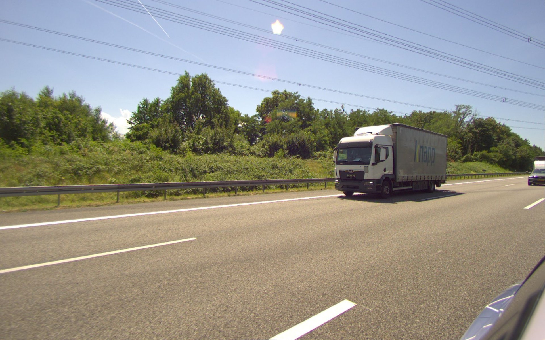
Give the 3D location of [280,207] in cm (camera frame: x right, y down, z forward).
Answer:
(42, 142, 1011)

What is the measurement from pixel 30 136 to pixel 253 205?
16.9 m

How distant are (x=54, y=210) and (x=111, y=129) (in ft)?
143

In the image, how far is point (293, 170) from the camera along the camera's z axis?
23439mm

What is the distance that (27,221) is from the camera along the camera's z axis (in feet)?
24.1

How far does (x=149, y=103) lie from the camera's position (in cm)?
4519

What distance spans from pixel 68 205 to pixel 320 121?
46.4m

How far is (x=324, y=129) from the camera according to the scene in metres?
60.6

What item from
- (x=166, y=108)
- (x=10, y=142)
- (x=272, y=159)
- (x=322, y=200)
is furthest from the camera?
(x=166, y=108)

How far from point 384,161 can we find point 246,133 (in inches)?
1749

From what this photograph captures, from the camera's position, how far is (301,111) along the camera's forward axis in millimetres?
56379

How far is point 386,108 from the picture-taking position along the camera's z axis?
2500 inches

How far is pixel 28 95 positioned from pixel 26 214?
132 ft

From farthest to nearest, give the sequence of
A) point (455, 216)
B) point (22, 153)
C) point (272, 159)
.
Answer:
point (272, 159)
point (22, 153)
point (455, 216)

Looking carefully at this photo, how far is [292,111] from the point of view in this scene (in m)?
56.5

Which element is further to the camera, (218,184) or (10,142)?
(10,142)

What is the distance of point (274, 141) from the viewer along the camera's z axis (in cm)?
3032

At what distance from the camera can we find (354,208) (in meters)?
10.3

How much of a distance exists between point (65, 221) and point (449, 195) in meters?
16.5

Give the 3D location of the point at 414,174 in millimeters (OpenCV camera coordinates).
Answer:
(8054, 434, 15554)

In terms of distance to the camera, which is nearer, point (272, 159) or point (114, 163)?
point (114, 163)

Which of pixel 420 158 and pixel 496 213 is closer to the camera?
pixel 496 213

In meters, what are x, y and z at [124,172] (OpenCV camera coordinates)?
(-7.79, 0.33, 15.24)
